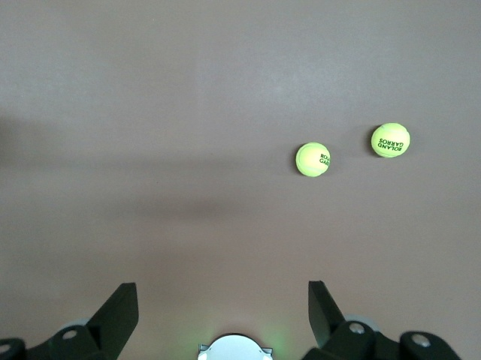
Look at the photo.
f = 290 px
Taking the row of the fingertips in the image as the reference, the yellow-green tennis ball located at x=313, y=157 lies above it.
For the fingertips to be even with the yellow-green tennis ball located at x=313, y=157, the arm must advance 0.41 metres.
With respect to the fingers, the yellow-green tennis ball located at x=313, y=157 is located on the right.
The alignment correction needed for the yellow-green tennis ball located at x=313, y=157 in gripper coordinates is 0.15 metres to the right and 0.06 metres up.
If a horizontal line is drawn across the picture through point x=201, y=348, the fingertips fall above it.
